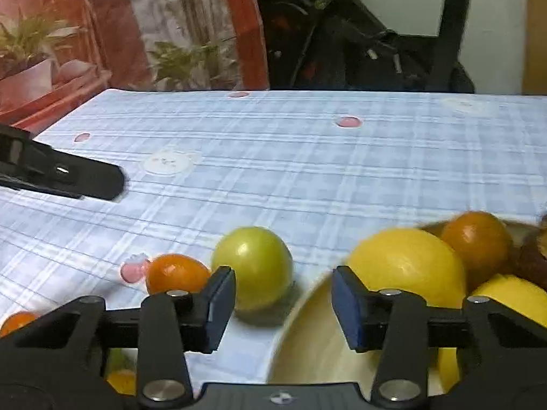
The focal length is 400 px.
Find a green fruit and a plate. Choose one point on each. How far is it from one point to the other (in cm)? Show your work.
Green fruit: at (254, 268), depth ≈ 20.2 cm
Plate: at (311, 348), depth ≈ 18.1 cm
Difference across the image ≈ 4.5 cm
Depth difference = 20.2 - 18.1 = 2.1 cm
Total distance = √(difference across the image² + depth difference²) = √(4.5² + 2.1²) = 5.0 cm
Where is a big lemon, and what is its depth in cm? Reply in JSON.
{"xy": [407, 268], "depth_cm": 16.6}
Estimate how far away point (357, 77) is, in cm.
119.9
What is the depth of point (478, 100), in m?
0.406
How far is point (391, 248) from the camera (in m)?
0.179
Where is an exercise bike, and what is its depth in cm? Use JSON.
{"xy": [370, 36], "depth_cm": 83.4}
